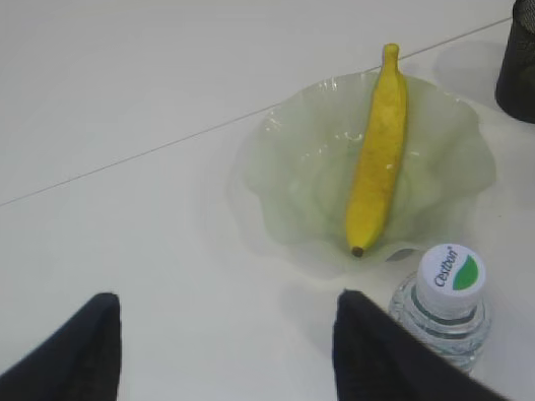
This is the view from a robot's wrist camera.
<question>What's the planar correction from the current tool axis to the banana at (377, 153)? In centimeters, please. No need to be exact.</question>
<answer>Right: 15 cm, down: 6 cm.</answer>
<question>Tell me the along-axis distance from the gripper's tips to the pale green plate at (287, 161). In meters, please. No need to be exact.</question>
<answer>0.40 m.</answer>
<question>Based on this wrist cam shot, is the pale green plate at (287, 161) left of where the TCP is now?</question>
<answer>No.</answer>
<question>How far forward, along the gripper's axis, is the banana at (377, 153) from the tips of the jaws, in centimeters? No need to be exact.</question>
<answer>36 cm.</answer>
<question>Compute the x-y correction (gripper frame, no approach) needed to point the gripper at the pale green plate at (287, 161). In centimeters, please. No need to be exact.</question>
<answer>Right: 7 cm, down: 8 cm.</answer>
